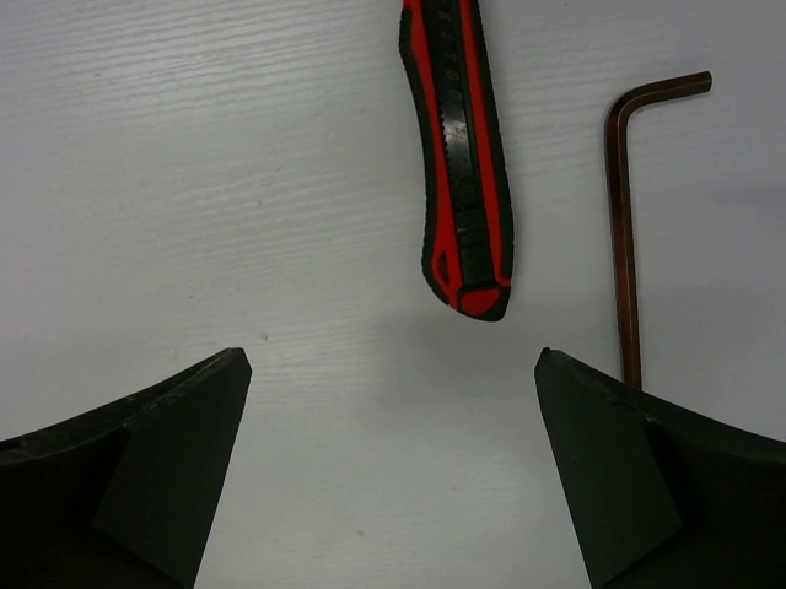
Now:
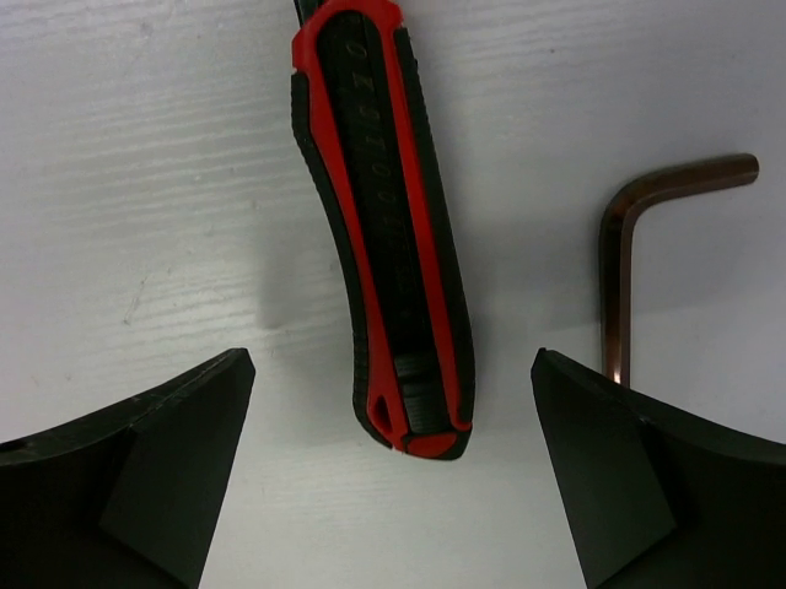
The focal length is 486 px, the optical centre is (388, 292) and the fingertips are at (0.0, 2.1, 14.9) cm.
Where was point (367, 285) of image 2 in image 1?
[439, 159]
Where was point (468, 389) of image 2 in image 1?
[509, 248]
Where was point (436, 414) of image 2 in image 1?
[484, 266]
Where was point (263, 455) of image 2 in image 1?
[344, 328]
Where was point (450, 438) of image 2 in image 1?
[494, 293]
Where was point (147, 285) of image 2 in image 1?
[280, 172]
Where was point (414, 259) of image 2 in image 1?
[472, 139]
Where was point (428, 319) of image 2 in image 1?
[480, 185]
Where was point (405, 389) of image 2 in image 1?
[462, 241]
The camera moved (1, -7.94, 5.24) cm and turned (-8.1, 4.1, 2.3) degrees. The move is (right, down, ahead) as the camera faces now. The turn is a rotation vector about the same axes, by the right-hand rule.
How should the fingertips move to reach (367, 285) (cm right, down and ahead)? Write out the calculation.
Same point in image 1: (439, 159)
Lens distortion: small
With the camera's turn undone = (439, 159) rotated by (8.1, -4.1, -2.3) degrees = (399, 81)
Shift in y = 81 - 285 = -204 px
Pixels from centre = 81 - 292 = -211 px
Depth = (focal length × move down - pixels from centre × move ahead) / shift = (486 × (-7.94) - (-211) × 5.24) / (-204) = (-3858.84 - (-1105.64)) / (-204) = -2753.2 / (-204) = 13.5 cm
Right of the camera = (x - centre x) × depth / focal length = (367 - 388) × 13.5 / 486 = -0.6 cm
Down from the camera = (y - centre y) × depth / focal length = (285 - 292) × 13.5 / 486 = -0.2 cm
From the fingertips = (right, down, depth) - fingertips = (-0.6, -0.2, 13.5) - (0.0, 2.1, 14.9) = (-0.6, -2.3, -1.4) cm
Between the fingers? no
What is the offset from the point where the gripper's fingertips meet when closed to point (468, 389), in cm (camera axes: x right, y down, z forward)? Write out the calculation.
Same point in image 1: (509, 248)
Lens distortion: small
With the camera's turn undone = (509, 248) rotated by (8.1, -4.1, -2.3) degrees = (472, 174)
Shift in y = 174 - 389 = -215 px
Pixels from centre = 174 - 292 = -118 px
Depth = (focal length × move down - pixels from centre × move ahead) / shift = (486 × (-7.94) - (-118) × 5.24) / (-215) = (-3858.84 - (-618.32)) / (-215) = -3240.52 / (-215) = 15.1 cm
Right of the camera = (x - centre x) × depth / focal length = (468 - 388) × 15.1 / 486 = 2.5 cm
Down from the camera = (y - centre y) × depth / focal length = (389 - 292) × 15.1 / 486 = 3.0 cm
From the fingertips = (right, down, depth) - fingertips = (2.5, 3.0, 15.1) - (0.0, 2.1, 14.9) = (2.5, 0.9, 0.2) cm
Between the fingers? maybe
